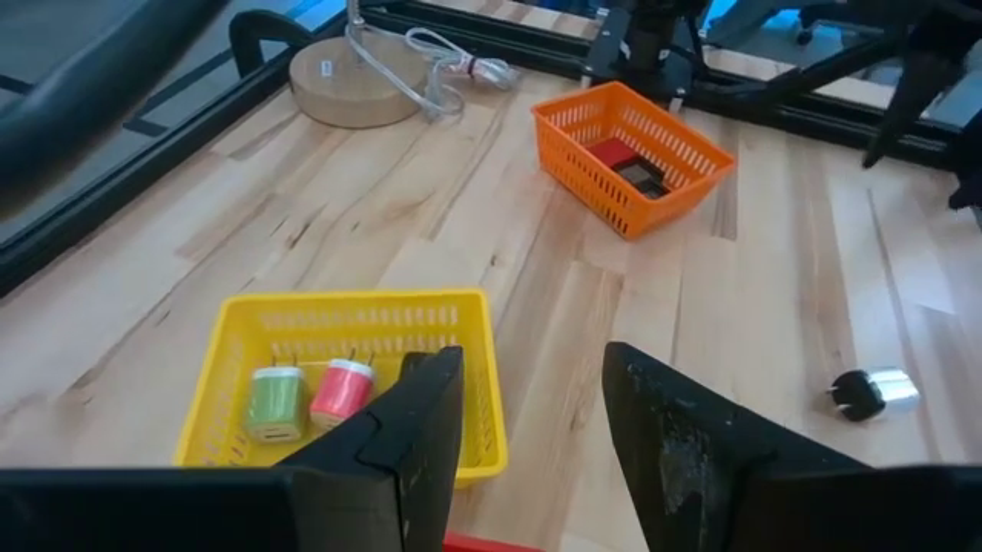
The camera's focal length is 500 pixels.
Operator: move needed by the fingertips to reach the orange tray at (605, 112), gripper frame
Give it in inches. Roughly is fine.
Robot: Seen from the gripper's frame, the fingertips reach the orange tray at (605, 112) by moving 4 inches to the right, 2 inches up and 17 inches forward.
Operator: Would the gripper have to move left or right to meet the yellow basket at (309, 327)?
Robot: For alignment with the yellow basket at (309, 327), the direction of travel is left.
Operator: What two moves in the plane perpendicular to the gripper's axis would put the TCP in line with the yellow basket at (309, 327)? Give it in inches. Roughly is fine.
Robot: The sideways and vertical offset from the gripper's axis to the yellow basket at (309, 327) is 5 inches to the left and 3 inches down.
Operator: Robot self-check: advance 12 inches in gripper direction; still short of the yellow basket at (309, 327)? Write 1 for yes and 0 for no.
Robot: 0
